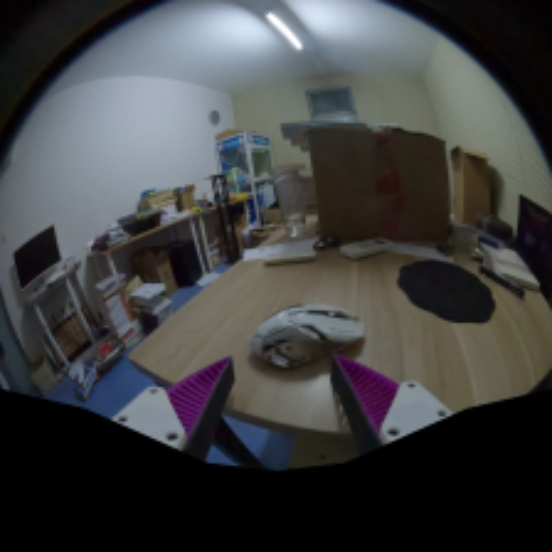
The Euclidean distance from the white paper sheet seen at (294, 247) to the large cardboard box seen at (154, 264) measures 183.2 centimetres.
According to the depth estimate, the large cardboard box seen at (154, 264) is 190.0 centimetres from the camera.
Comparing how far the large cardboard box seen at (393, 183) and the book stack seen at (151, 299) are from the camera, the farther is the book stack.
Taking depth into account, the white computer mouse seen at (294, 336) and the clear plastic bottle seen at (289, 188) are 54.1 centimetres apart.
